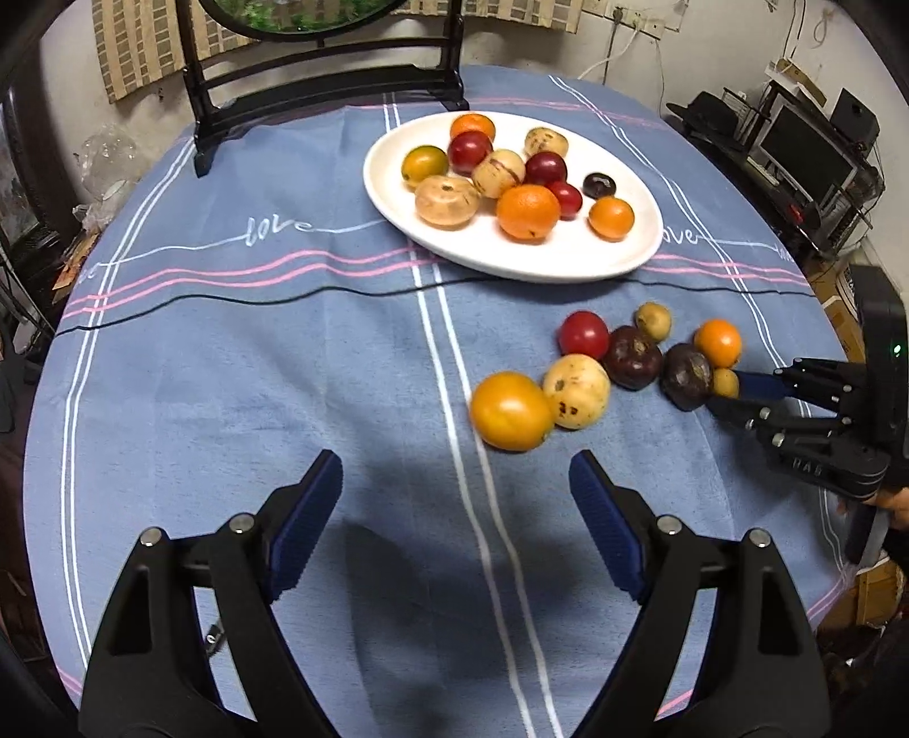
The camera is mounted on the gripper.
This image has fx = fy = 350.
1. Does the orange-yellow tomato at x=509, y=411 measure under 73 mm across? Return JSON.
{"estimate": true}
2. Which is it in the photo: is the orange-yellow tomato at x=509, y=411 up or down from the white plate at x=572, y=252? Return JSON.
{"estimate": "down"}
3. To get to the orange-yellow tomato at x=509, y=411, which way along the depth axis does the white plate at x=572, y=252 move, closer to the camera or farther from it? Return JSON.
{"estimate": "closer"}
